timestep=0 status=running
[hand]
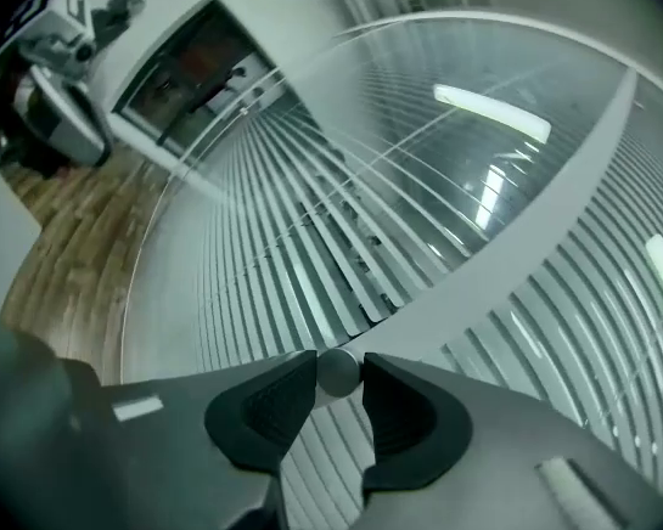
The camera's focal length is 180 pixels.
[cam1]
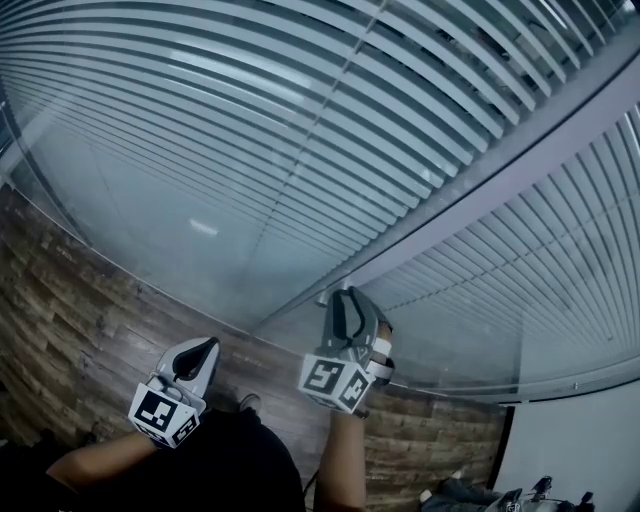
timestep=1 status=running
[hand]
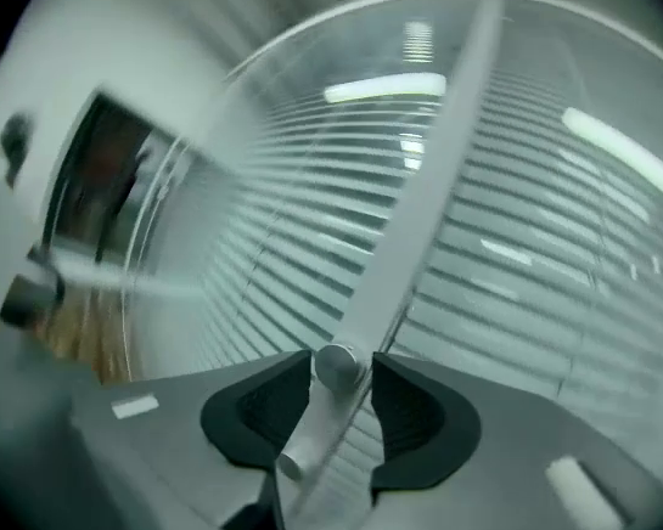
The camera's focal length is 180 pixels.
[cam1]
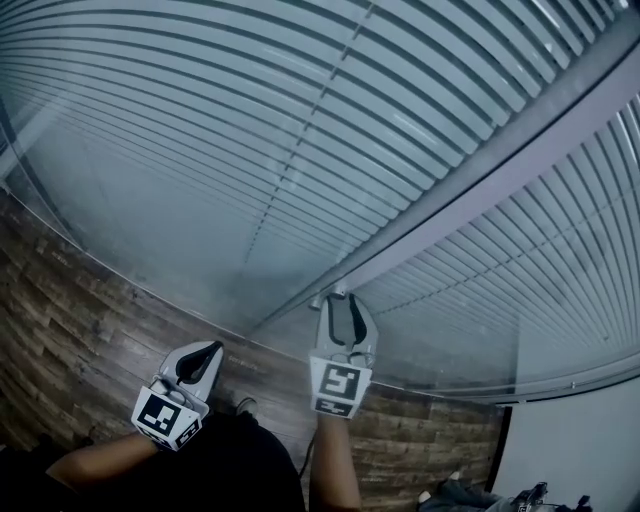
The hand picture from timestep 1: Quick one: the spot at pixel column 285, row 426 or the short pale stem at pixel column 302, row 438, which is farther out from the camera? short pale stem at pixel column 302, row 438
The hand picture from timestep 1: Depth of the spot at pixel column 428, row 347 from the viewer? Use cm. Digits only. 11.6
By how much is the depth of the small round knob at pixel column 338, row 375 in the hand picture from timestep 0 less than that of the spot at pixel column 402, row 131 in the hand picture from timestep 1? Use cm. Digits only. 6.7
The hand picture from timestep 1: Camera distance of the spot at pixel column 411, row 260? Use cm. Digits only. 11.8
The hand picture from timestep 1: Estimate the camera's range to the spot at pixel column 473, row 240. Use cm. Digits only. 11.4
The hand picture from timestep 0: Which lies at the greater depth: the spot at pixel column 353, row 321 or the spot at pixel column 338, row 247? spot at pixel column 338, row 247
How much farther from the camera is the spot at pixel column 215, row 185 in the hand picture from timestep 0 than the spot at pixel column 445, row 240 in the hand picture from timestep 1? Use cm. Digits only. 36.1
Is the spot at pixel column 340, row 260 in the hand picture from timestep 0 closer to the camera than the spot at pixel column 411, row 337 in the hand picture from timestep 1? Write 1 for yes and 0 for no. 0
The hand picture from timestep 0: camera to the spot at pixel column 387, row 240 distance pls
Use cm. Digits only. 16.8
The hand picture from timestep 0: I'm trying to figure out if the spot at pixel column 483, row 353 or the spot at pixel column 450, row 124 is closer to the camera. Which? spot at pixel column 483, row 353
